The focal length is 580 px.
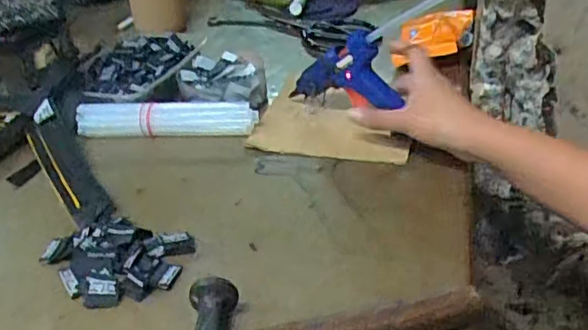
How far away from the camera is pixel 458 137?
48.0cm

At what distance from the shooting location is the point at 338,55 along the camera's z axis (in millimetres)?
572

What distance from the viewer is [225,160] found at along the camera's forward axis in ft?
1.902

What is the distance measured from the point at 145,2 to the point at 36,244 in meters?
0.505

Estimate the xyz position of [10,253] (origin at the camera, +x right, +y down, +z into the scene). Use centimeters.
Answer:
(-23.7, 7.5, 48.8)

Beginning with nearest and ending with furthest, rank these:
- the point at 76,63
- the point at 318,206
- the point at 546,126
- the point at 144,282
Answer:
the point at 144,282
the point at 318,206
the point at 546,126
the point at 76,63

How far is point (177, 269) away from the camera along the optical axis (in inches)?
17.34

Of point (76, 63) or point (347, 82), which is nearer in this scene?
point (347, 82)

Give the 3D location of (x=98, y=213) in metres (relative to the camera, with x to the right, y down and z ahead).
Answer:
(-0.172, 0.042, 0.512)

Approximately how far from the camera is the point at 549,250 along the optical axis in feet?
2.035

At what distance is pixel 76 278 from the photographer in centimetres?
43.4

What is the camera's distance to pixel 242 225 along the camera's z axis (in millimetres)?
484

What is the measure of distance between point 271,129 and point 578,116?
0.296 metres

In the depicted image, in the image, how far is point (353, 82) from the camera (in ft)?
1.915

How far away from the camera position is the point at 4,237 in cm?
50.7

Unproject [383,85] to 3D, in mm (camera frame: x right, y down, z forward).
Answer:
(88, -79, 577)

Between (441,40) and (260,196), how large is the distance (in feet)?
1.002

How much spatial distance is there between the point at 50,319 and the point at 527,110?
46.0 centimetres

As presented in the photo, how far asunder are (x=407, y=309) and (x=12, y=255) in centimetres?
32.9

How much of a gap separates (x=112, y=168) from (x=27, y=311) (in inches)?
7.17

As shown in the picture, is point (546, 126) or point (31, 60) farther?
point (31, 60)

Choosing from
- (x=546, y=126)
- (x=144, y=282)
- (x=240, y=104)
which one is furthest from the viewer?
(x=240, y=104)

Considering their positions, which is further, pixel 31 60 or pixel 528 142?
pixel 31 60
